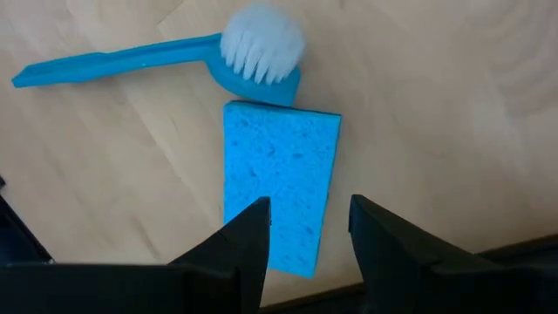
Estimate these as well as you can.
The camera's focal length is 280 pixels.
1. Looking from the camera, where would a wedge on the blue brush at 157,56 stop it from drifting sideways into the flat blue sponge at 277,178, right or left?
right
2. If this image were rotated 180 degrees, on which side of the blue brush at 157,56 would the flat blue sponge at 277,178 be, left or right?
left
